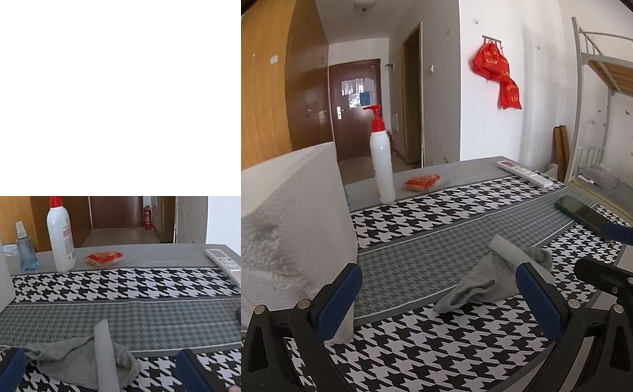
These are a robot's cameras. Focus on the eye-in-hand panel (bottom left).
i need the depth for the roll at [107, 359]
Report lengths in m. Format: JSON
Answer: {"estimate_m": 0.201}
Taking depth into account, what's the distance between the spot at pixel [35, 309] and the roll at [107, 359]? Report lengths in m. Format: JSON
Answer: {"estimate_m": 0.177}
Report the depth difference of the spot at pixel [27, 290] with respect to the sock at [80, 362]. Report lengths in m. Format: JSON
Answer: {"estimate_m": 0.156}
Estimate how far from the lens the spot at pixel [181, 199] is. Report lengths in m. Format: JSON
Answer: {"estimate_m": 1.711}
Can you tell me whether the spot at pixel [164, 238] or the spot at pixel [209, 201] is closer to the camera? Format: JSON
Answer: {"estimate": "spot at pixel [209, 201]"}
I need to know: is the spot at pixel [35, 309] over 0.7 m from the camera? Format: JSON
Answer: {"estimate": false}
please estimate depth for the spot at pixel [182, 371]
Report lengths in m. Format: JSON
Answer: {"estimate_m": 0.100}
